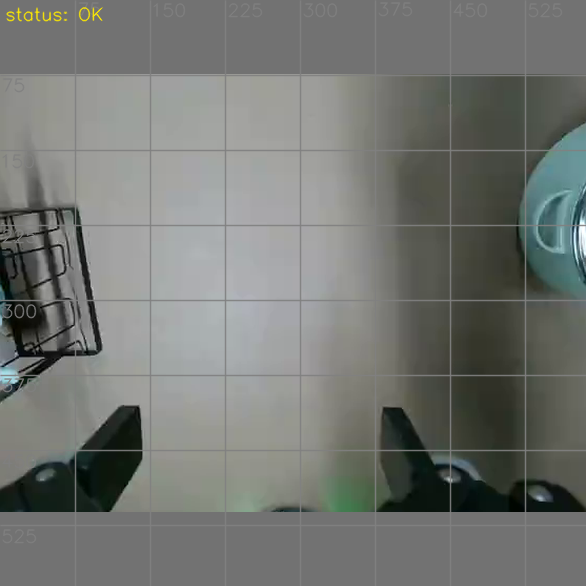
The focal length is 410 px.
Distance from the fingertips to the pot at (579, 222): 444 mm.
